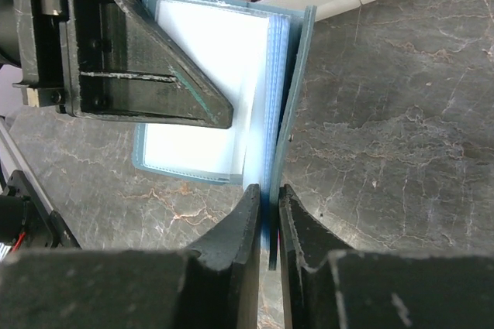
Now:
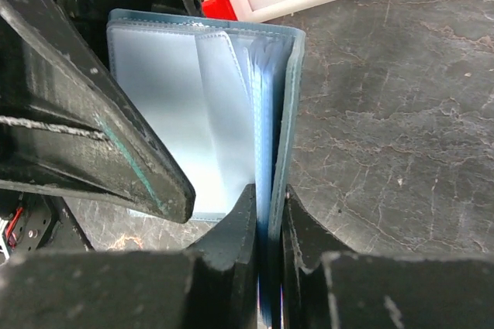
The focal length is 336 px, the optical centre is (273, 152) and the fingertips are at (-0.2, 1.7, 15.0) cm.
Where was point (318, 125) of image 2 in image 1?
[299, 137]
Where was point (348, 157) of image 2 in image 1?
[327, 165]
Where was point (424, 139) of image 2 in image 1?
[394, 144]
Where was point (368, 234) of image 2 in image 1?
[348, 234]
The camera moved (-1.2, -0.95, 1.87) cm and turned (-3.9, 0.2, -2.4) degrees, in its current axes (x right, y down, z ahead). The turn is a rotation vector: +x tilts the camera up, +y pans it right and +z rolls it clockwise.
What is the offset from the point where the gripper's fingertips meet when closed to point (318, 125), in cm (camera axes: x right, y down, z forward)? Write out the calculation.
Match in image 1: (299, 137)
Lens distortion: small
Corrected for the turn = (299, 137) rotated by (3.9, -0.2, 2.4) degrees = (299, 115)
Shift in x = 299 - 318 = -19 px
Pixels from centre = 299 - 273 = 26 px
Depth = (focal length · move right - pixels from centre · move ahead) / shift = (336 · (-1.2) - 26 · 1.87) / (-19) = (-403.2 - 48.62) / (-19) = -451.82 / (-19) = 23.8 cm
Right of the camera = (x - centre x) · depth / focal length = (318 - 273) · 23.8 / 336 = 3.2 cm
Down from the camera = (y - centre y) · depth / focal length = (125 - 152) · 23.8 / 336 = -1.9 cm
Offset = (right, down, depth) - fingertips = (3.2, -1.9, 23.8) - (-0.2, 1.7, 15.0) = (3.4, -3.6, 8.8) cm
Between the fingers? no
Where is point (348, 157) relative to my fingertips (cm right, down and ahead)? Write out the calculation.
Match in image 1: (327, 165)
Lens distortion: small
Corrected for the turn = (327, 165) rotated by (3.9, -0.2, 2.4) degrees = (326, 144)
Shift in x = 326 - 348 = -22 px
Pixels from centre = 326 - 273 = 53 px
Depth = (focal length · move right - pixels from centre · move ahead) / shift = (336 · (-1.2) - 53 · 1.87) / (-22) = (-403.2 - 99.11) / (-22) = -502.31 / (-22) = 22.8 cm
Right of the camera = (x - centre x) · depth / focal length = (348 - 273) · 22.8 / 336 = 5.1 cm
Down from the camera = (y - centre y) · depth / focal length = (157 - 152) · 22.8 / 336 = 0.3 cm
Offset = (right, down, depth) - fingertips = (5.1, 0.3, 22.8) - (-0.2, 1.7, 15.0) = (5.3, -1.4, 7.8) cm
Between the fingers? no
